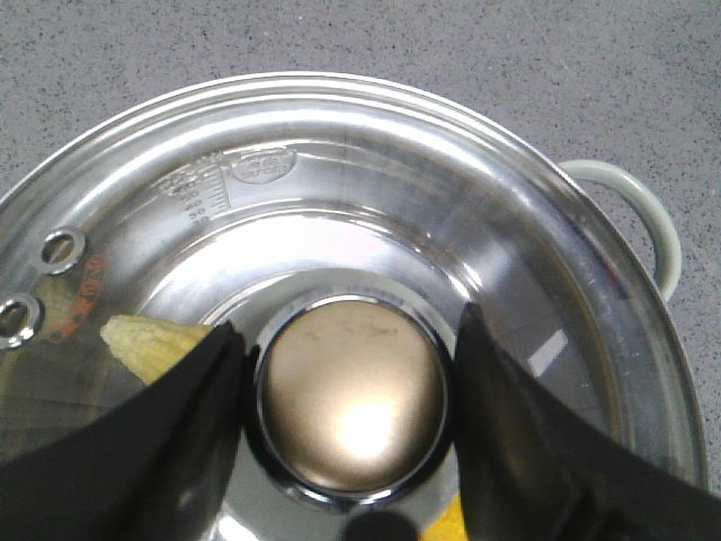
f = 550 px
What's the z-distance of the yellow corn at (148, 344) from the camera in inches? A rough figure will do. Reply in plain English.
=> I'd say 8 inches.
What is the depth value of pixel (323, 40) in inches? A rough figure will do. Reply in plain English.
=> Somewhere near 15 inches.
Need depth of pixel (483, 353) from the camera. Use inches. A rough figure will do. Reply in plain English.
=> 4 inches or so.
